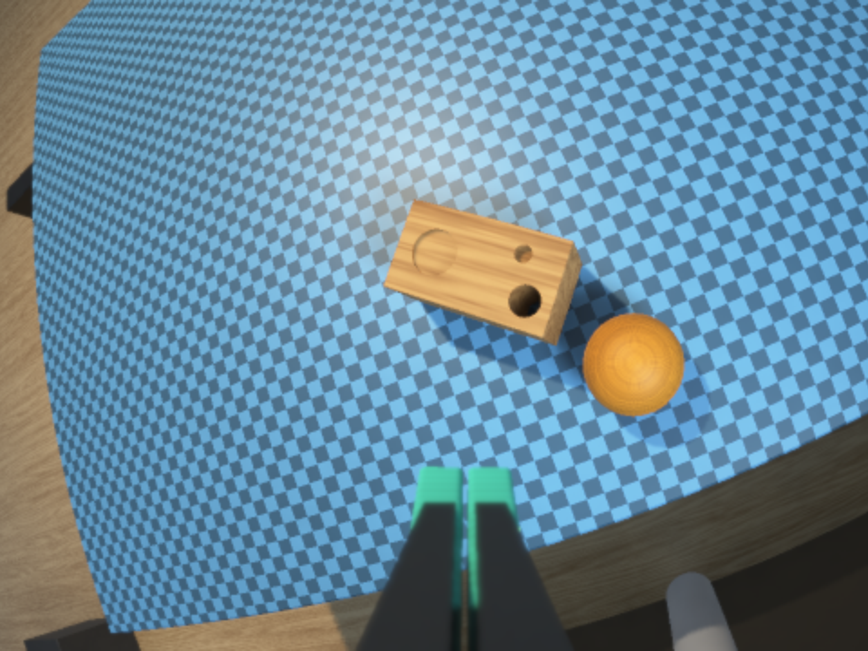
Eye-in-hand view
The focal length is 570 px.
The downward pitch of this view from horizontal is 70 deg.
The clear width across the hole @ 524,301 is 2.1 cm.
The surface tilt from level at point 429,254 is 0 deg.
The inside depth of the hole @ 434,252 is 0.3 cm.
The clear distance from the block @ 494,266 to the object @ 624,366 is 2.4 cm.
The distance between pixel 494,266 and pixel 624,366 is 10.1 cm.
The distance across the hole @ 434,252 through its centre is 3.1 cm.
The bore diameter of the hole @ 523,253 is 1.2 cm.
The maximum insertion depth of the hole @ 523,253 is 0.6 cm.
